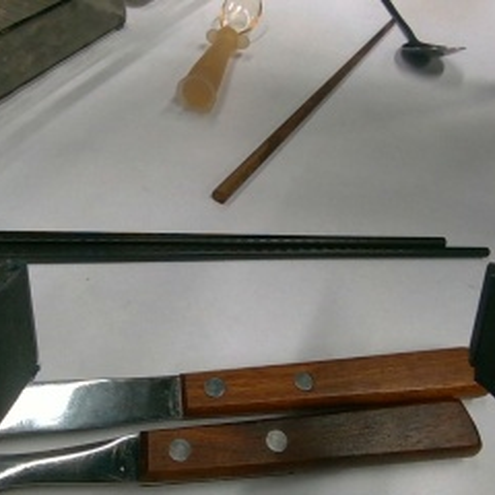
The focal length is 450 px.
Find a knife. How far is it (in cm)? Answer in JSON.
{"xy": [425, 376], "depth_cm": 13.8}
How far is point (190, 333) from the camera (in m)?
0.152
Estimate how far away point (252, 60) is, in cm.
27.9
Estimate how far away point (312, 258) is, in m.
0.179
